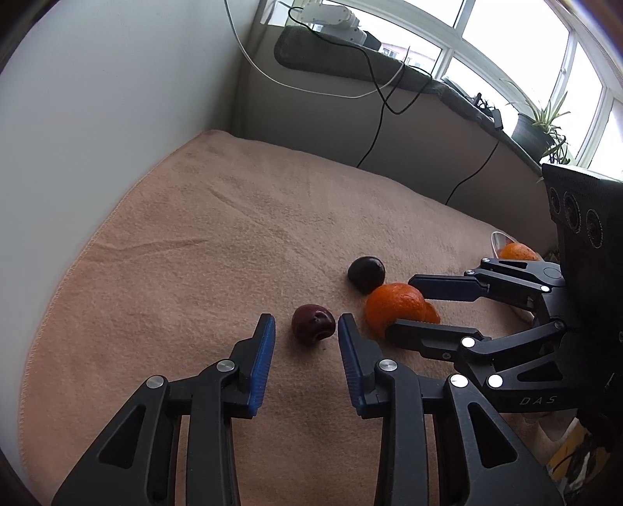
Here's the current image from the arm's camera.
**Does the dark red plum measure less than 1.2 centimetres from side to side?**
Nope.

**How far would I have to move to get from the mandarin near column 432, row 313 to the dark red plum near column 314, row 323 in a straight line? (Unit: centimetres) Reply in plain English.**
The distance of the mandarin from the dark red plum is about 8.8 centimetres.

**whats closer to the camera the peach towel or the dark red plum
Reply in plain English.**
Of the peach towel and the dark red plum, the shallower in depth is the dark red plum.

